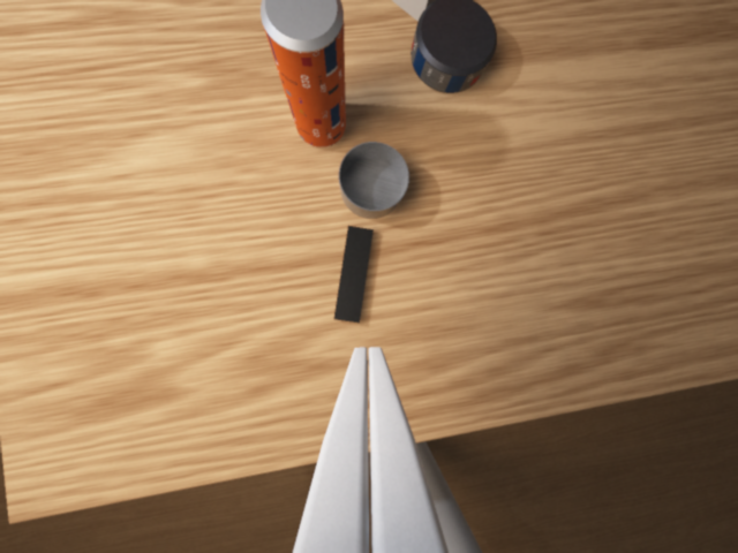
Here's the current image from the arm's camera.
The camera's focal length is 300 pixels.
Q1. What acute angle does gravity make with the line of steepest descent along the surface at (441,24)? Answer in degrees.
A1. Approx. 90 deg

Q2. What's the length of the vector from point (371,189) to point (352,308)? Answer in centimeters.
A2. Approx. 12.8 centimeters

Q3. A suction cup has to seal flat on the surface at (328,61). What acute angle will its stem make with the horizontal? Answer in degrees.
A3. Approx. 0 deg

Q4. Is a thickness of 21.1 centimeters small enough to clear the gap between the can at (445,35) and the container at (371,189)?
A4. No

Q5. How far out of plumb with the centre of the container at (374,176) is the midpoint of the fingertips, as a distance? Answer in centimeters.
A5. Approx. 14.0 centimeters

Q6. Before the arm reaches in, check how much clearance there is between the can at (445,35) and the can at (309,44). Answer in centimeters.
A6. Approx. 9.4 centimeters

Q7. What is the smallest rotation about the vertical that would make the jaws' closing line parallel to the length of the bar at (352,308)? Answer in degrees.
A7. Approx. 81 deg

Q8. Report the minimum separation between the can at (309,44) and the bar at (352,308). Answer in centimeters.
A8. Approx. 8.8 centimeters

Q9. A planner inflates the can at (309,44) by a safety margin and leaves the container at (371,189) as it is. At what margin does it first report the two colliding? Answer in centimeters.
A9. Approx. 2.7 centimeters

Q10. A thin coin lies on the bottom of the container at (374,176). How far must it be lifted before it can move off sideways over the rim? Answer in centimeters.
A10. Approx. 3.2 centimeters

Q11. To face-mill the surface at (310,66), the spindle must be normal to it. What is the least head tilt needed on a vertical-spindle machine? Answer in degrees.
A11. Approx. 90 deg

